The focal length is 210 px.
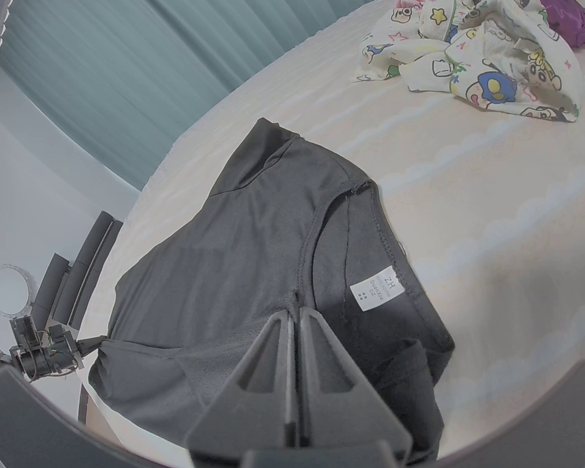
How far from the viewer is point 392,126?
7.47 inches

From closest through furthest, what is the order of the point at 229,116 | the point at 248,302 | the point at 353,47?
the point at 248,302, the point at 353,47, the point at 229,116

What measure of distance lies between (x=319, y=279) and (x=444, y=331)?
92 mm

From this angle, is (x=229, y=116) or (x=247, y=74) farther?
(x=247, y=74)

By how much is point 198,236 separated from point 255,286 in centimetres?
15.5

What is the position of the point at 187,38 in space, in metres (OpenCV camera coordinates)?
(-0.717, -1.283, 0.919)

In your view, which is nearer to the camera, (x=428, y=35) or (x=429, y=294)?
(x=429, y=294)

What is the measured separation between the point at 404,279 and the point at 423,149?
0.386ft

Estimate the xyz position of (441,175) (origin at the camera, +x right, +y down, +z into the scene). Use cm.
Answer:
(11.9, -4.3, 13.9)

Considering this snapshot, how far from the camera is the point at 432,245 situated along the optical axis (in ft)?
0.411

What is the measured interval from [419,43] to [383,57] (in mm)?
52

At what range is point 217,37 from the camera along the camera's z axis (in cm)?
94.3

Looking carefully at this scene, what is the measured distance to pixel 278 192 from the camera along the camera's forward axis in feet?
0.773

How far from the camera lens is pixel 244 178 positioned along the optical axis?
0.287m

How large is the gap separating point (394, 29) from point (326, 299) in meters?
0.355

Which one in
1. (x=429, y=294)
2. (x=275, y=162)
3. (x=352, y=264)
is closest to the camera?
(x=429, y=294)

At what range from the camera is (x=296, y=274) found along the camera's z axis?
170 millimetres

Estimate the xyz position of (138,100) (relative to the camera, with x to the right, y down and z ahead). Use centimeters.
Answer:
(-132.5, -108.3, 127.2)

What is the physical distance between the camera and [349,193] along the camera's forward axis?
0.172 m

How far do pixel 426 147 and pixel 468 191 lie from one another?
5.9cm

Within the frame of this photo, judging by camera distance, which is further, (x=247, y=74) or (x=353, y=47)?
(x=247, y=74)

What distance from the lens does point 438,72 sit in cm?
15.0

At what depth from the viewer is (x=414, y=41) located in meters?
0.165
